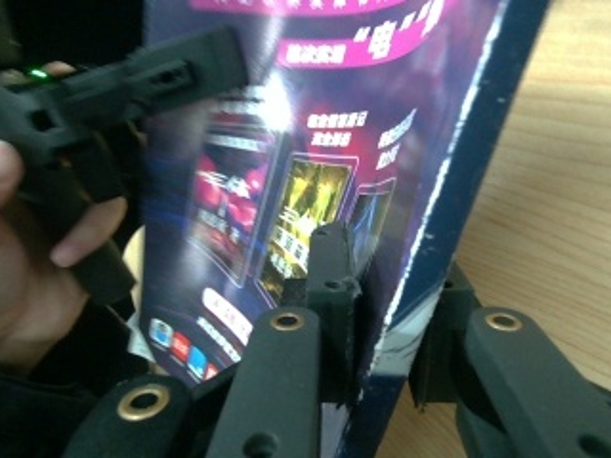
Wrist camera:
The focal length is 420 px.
The spot at 155,180 lies at roughly 8 in from the camera.
The real-world distance between the spot at 564,21 and the spot at 241,266 is approximately 8 in.
Along the camera's viewing axis, the spot at 564,21 is 8 in out.
Between the spot at 543,352 and the spot at 155,180, the distance is 8 in.
Seen from the camera, the spot at 335,41 lies at a depth of 5 in.
The distance from the camera to the spot at 543,352 is 2 in.
The camera depth at the spot at 522,395 is 2 in.
The photo places the spot at 241,266 at a depth of 7 in.
